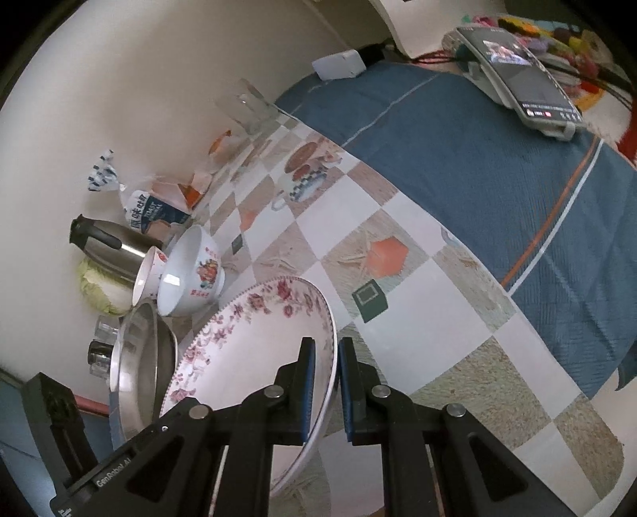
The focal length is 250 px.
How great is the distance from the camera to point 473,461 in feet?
0.138

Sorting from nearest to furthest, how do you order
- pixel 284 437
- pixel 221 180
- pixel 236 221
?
pixel 284 437 → pixel 236 221 → pixel 221 180

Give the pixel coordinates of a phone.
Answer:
[521,75]

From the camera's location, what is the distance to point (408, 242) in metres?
0.158

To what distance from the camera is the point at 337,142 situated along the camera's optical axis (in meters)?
0.249

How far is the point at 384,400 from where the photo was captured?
2.88 inches

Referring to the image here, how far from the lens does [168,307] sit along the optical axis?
0.842 feet

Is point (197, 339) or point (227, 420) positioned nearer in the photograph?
point (227, 420)

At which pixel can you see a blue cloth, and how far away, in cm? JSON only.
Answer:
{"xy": [477, 158], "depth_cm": 14.4}

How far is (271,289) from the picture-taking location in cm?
18.4

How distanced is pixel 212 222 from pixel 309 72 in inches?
17.23

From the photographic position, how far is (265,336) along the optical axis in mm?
189

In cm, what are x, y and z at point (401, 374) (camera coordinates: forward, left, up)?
(13.1, -4.6, -5.5)

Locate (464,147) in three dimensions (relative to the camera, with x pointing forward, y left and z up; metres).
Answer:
(0.153, -0.116, 0.108)

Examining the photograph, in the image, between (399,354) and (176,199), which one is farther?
(176,199)

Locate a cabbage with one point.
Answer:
[99, 294]

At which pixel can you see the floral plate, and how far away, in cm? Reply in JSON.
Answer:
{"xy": [254, 342], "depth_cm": 19.2}

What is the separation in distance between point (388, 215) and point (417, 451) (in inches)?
6.26

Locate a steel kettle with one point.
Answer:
(107,246)

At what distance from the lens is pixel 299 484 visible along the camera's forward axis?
0.430ft

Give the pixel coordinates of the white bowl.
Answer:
[191,270]

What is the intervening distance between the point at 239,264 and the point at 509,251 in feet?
0.847

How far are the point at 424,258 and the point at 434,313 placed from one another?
1.46 inches
